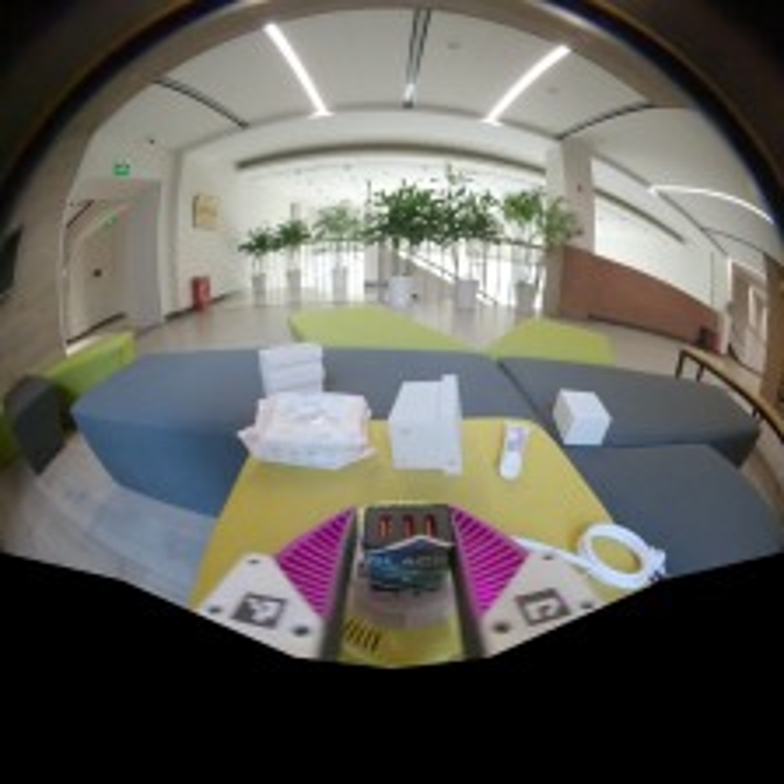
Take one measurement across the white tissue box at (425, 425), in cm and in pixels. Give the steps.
Actual size ≈ 7.1 cm
Edges: (390, 425), (460, 425)
Size in the image = 460 - 390 = 70 px
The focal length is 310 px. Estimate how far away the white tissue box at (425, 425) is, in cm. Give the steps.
Distance from the camera = focal length × actual size / size in the image = 310 × 7.1 / 70 = 31.4 cm
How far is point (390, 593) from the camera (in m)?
0.15
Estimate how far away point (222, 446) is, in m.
0.50
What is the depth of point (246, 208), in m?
4.86
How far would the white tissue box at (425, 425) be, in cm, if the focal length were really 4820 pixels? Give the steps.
Distance from the camera = focal length × actual size / size in the image = 4820 × 7.1 / 70 = 488.9 cm
